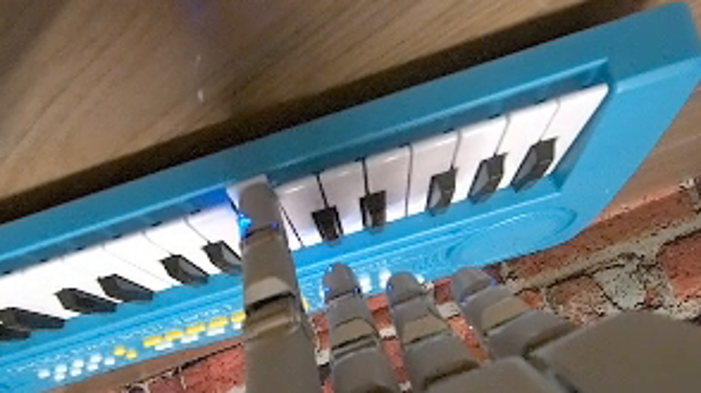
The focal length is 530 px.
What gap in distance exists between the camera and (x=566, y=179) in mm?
239

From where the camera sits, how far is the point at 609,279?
553 millimetres

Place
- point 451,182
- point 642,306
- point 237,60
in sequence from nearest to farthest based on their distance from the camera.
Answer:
point 237,60 → point 451,182 → point 642,306

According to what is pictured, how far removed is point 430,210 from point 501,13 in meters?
0.079

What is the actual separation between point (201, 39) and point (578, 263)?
0.515 m

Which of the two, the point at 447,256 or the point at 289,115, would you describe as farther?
the point at 447,256

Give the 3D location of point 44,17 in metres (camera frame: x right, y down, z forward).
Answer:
(-0.075, -0.040, 0.127)

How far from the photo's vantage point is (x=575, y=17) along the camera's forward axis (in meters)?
0.211

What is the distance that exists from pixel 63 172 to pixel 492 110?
0.506ft

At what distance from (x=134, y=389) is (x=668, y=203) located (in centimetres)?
86.3

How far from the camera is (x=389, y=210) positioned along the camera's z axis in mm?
229

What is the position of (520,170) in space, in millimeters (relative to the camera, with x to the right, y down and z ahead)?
(68, -8, 231)

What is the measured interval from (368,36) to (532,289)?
1.569 feet

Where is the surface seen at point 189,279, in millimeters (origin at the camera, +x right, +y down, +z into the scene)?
(-72, 34, 228)

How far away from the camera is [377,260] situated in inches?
10.13

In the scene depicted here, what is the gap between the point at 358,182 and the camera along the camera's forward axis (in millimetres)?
196

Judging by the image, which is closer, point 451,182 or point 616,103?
point 616,103

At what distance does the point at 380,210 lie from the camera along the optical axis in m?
0.224

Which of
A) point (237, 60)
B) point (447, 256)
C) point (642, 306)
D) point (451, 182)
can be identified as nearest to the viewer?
point (237, 60)

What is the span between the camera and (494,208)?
0.806 ft

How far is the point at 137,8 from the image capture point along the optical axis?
0.443 ft

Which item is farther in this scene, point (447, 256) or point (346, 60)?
point (447, 256)

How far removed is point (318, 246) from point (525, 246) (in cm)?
12.9
